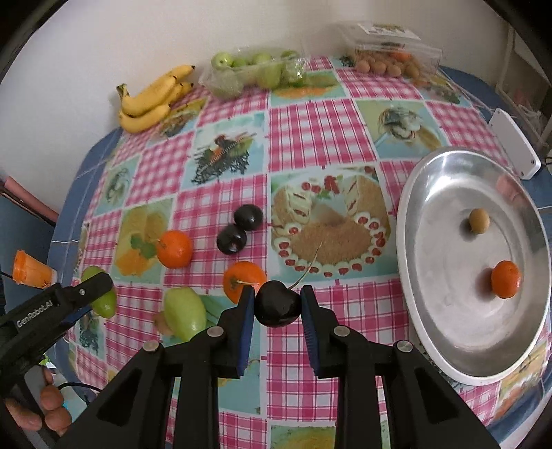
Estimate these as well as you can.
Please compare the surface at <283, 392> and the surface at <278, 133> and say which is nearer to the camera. The surface at <283, 392>.
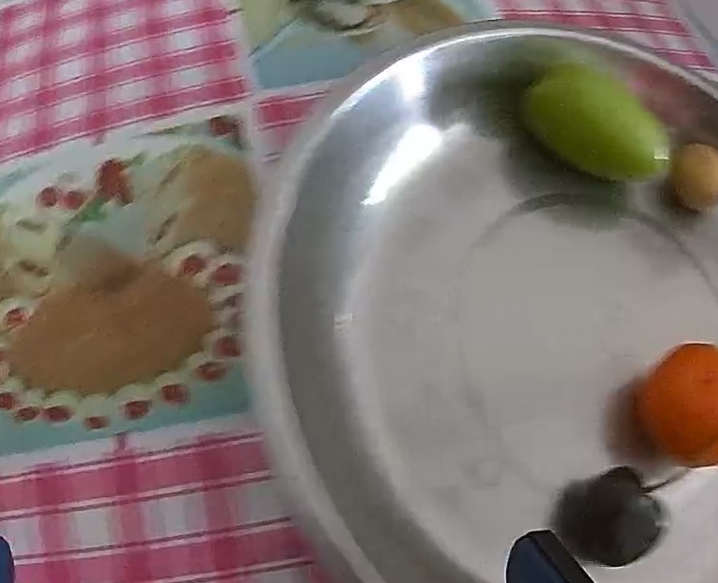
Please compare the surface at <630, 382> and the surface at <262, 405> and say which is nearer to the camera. The surface at <262, 405>.
